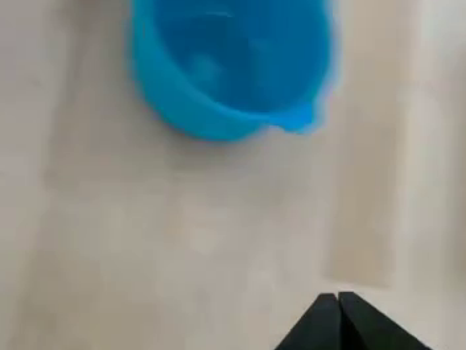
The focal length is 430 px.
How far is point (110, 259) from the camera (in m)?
0.188
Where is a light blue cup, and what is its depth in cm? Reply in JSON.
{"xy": [230, 50], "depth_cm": 22.1}
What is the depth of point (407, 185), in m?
0.274
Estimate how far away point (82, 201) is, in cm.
18.5
